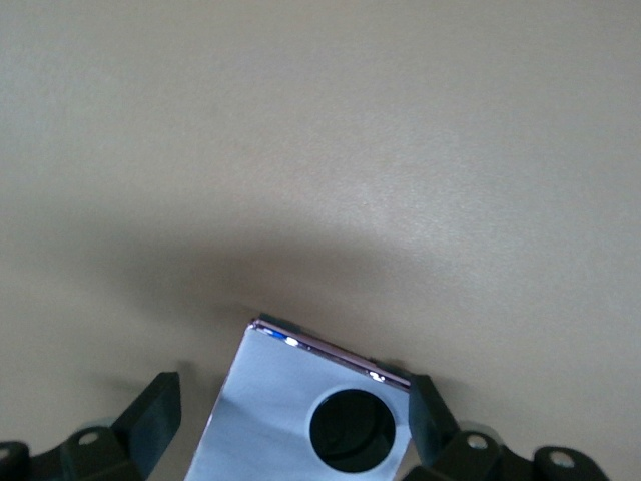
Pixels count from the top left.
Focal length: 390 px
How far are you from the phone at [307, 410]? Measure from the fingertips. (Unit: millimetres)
I'd put it at 18 millimetres.

